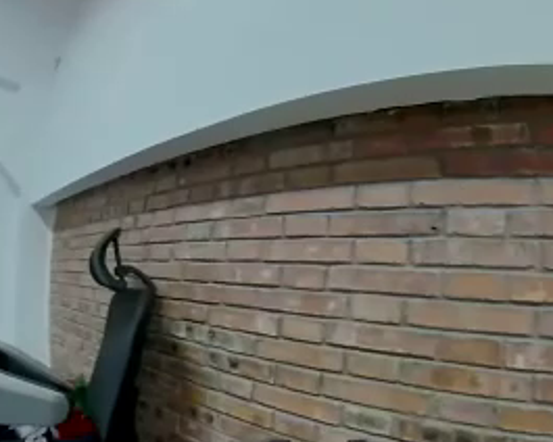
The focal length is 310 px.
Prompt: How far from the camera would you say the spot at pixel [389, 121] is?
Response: Depth: 67 centimetres.

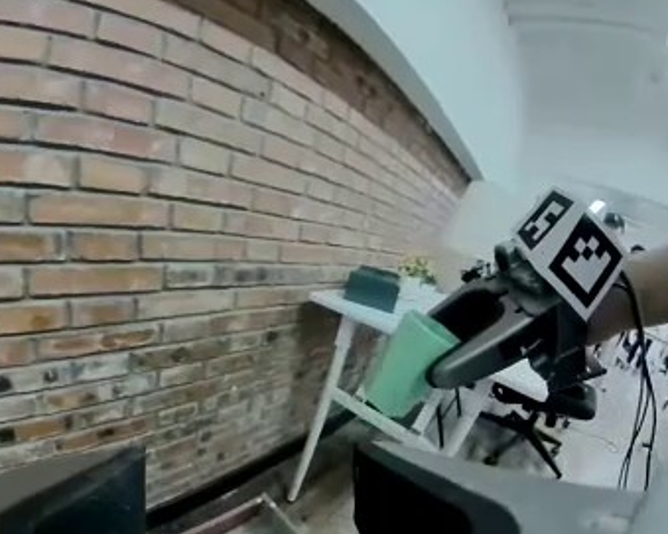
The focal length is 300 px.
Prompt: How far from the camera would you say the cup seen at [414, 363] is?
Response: Depth: 26 centimetres.

